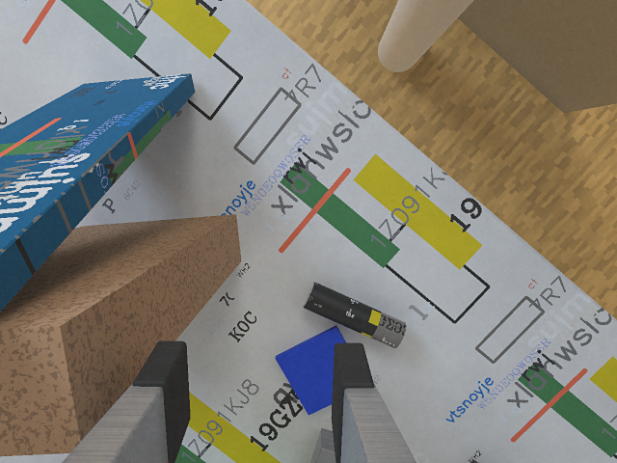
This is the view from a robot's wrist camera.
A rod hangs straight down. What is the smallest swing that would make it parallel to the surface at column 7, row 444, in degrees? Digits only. 90
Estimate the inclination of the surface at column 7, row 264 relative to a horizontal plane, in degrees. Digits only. 90
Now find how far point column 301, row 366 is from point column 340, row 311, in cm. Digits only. 5
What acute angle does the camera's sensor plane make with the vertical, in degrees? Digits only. 80
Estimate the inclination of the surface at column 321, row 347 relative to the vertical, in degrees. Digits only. 90
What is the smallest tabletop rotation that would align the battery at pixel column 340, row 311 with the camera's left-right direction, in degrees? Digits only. 24
